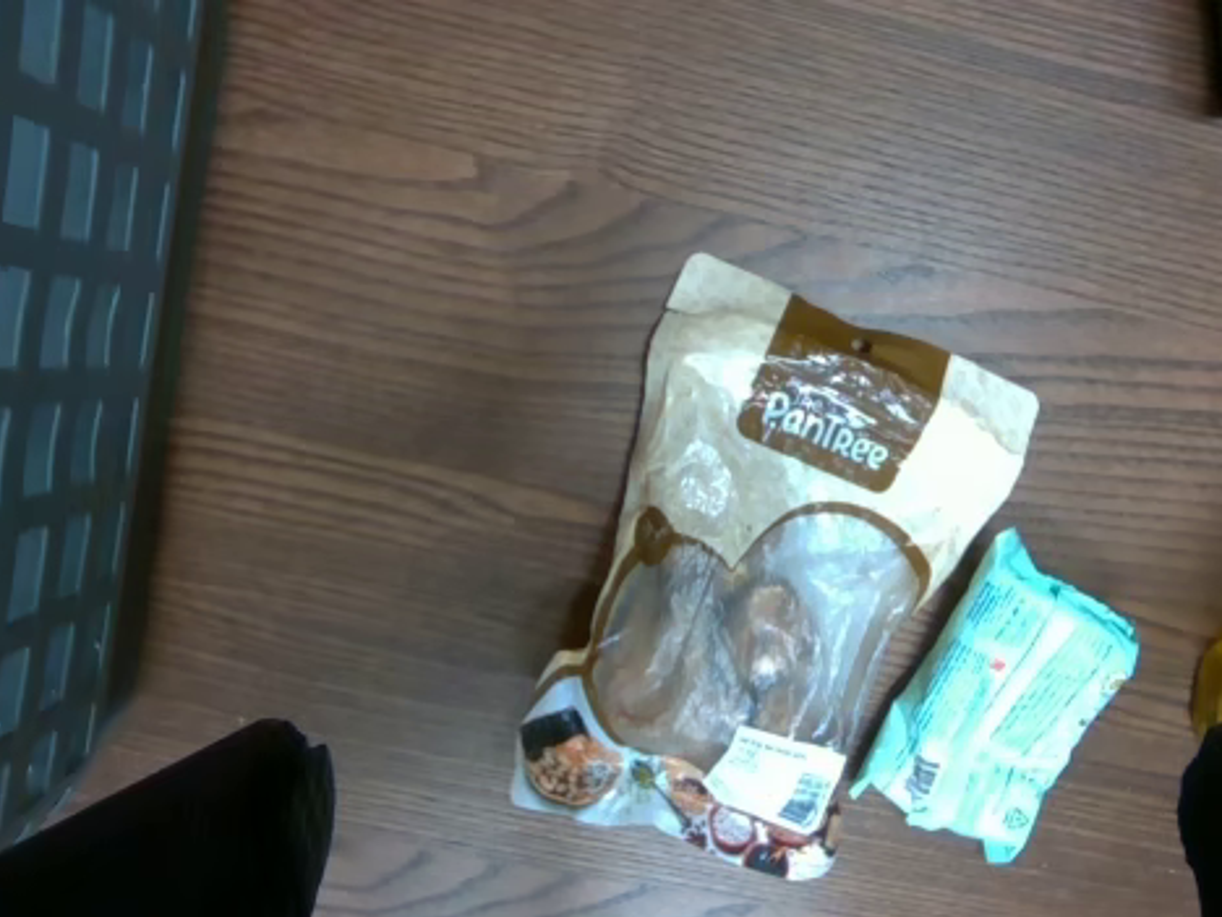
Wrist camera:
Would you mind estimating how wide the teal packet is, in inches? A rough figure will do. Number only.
3
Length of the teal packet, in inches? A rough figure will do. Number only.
5
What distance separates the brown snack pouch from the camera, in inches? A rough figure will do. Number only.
13
